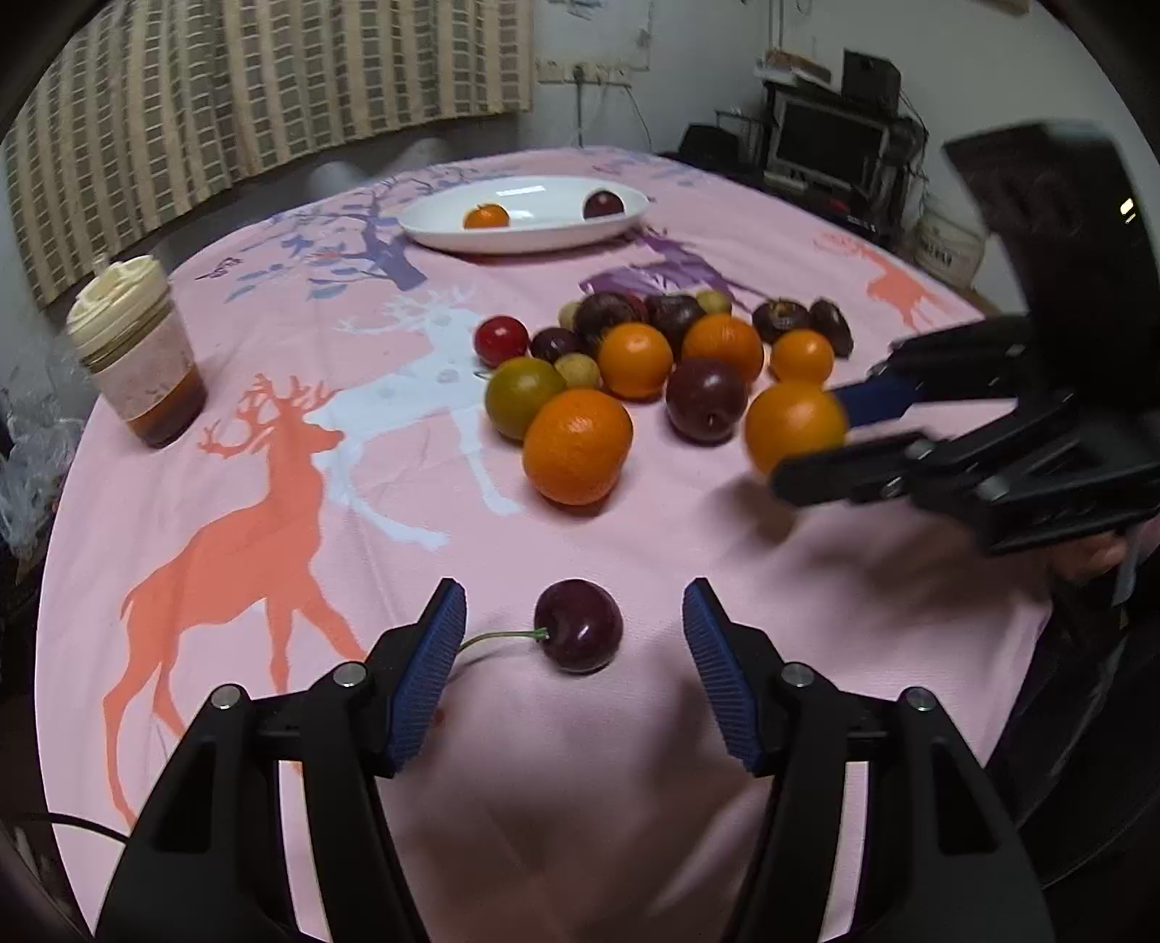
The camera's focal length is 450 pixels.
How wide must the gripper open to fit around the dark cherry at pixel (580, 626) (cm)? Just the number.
2.6
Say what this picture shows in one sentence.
Black grippers with blue pads work over a pink tablecloth with assorted fruit on it, one of them open around a dark cherry with a green stem.
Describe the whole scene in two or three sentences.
A table covered by a pink cloth with deer and tree prints holds a pile of mixed fruit, a white plate with two fruits on it, and a cup with a cream-coloured top. A black gripper in the foreground is open around a dark cherry, while another on the right holds an orange fruit. Behind the table are a patterned curtain, pale walls and a dark stand with electronics.
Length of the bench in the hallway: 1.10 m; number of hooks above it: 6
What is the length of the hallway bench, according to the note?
1.10 m
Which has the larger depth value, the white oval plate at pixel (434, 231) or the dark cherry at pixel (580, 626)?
white oval plate
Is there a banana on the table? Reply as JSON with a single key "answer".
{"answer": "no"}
